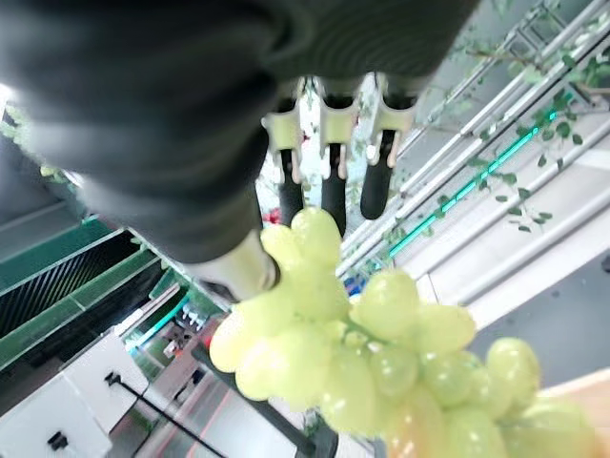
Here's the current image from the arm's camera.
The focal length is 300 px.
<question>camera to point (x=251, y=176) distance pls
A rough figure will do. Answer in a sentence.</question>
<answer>The range from the camera to point (x=251, y=176) is 63 mm.</answer>
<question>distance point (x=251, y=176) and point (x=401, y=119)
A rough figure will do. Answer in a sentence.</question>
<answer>The direct distance between point (x=251, y=176) and point (x=401, y=119) works out to 86 mm.</answer>
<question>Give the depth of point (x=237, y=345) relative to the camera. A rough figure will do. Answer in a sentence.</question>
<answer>Measured from the camera, point (x=237, y=345) is 124 mm away.</answer>
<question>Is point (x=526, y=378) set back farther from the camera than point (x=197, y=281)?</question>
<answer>Yes</answer>
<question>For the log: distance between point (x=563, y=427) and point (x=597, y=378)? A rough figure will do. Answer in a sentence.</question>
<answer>Between point (x=563, y=427) and point (x=597, y=378), the distance is 326 mm.</answer>
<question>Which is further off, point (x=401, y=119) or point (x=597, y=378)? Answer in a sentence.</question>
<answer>Between point (x=401, y=119) and point (x=597, y=378), the more distant from the lens is point (x=597, y=378).</answer>
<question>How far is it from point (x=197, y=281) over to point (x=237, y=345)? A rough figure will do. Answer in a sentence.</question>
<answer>Measured point to point, point (x=197, y=281) and point (x=237, y=345) are 51 mm apart.</answer>
